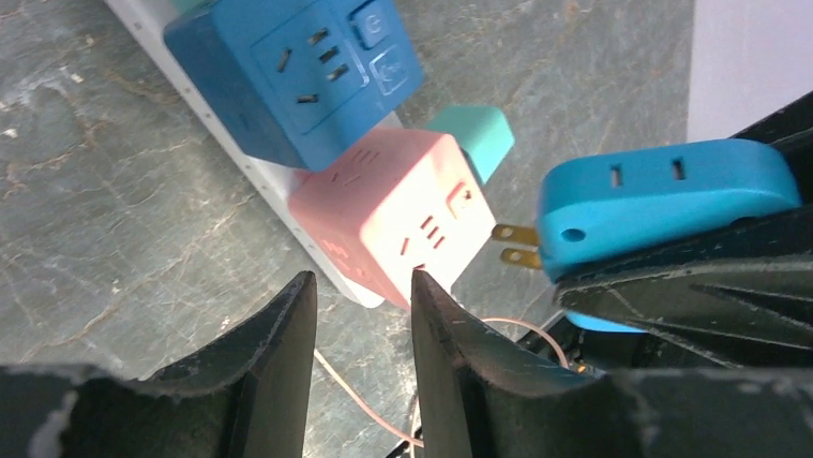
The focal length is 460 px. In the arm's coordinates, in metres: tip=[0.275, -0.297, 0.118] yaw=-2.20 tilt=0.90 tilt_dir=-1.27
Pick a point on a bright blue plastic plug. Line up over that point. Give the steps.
Bright blue plastic plug: at (292, 52)
Going straight down, the gripper lands at: (233, 227)
Offset right in the image ≈ -0.014 m, after correcting for the viewing angle (in raw pixels, the point is right of the landing spot)
Offset up in the image ≈ 0.072 m
Image right, in the arm's axes = (cos(yaw), sin(yaw)) = (cos(-2.20), sin(-2.20)) = (-0.589, -0.808)
Image up, in the arm's axes = (-sin(yaw), cos(yaw)) = (0.808, -0.589)
Move = offset right * image right + offset up * image up = -0.014 * (-0.589, -0.808) + 0.072 * (0.808, -0.589) = (0.066, -0.031) m
New position = tip + move = (0.275, -0.297) + (0.066, -0.031) = (0.341, -0.328) m
Distance to move = sqrt(0.066^2 + (-0.031)^2) = 0.073 m
Already lined up (within 0.02 m)? 0.073 >= 0.02, so no
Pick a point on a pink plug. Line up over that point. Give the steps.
Pink plug: at (393, 215)
Going straight down, the gripper lands at: (233, 227)
Offset right in the image ≈ 0.029 m
Offset up in the image ≈ 0.016 m
Image right, in the arm's axes = (cos(yaw), sin(yaw)) = (cos(-2.20), sin(-2.20)) = (-0.589, -0.808)
Image up, in the arm's axes = (-sin(yaw), cos(yaw)) = (0.808, -0.589)
Move = offset right * image right + offset up * image up = 0.029 * (-0.589, -0.808) + 0.016 * (0.808, -0.589) = (-0.004, -0.033) m
New position = tip + move = (0.275, -0.297) + (-0.004, -0.033) = (0.271, -0.330) m
Distance to move = sqrt((-0.004)^2 + (-0.033)^2) = 0.033 m
Already lined up (within 0.02 m)? 0.033 >= 0.02, so no
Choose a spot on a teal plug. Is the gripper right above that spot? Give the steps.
Teal plug: at (476, 123)
Going straight down, the gripper lands at: (233, 227)
Offset right in the image ≈ 0.097 m
Offset up in the image ≈ 0.051 m
Image right, in the arm's axes = (cos(yaw), sin(yaw)) = (cos(-2.20), sin(-2.20)) = (-0.589, -0.808)
Image up, in the arm's axes = (-sin(yaw), cos(yaw)) = (0.808, -0.589)
Move = offset right * image right + offset up * image up = 0.097 * (-0.589, -0.808) + 0.051 * (0.808, -0.589) = (-0.016, -0.108) m
New position = tip + move = (0.275, -0.297) + (-0.016, -0.108) = (0.259, -0.405) m
Distance to move = sqrt((-0.016)^2 + (-0.108)^2) = 0.109 m
Lined up (within 0.02 m)? 0.109 >= 0.02, so no
